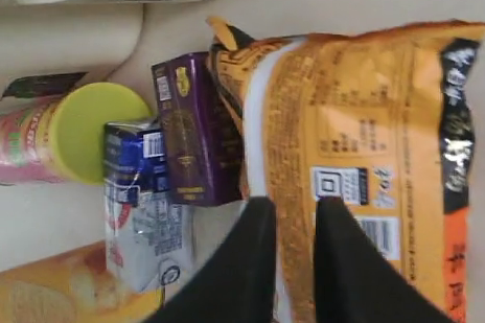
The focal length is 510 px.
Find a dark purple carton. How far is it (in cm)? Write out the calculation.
Pixel: (202, 138)
Edge pixels: (188, 53), (212, 205)
Apparent size = sqrt((212 - 188)**2 + (205 - 53)**2) = 154 px
Real size ~ 8.5 cm
Depth = focal length * real size / apparent size = 510 * 8.5 / 154 = 28.1 cm
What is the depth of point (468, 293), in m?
0.210
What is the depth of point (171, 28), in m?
0.348
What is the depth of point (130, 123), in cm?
34.5
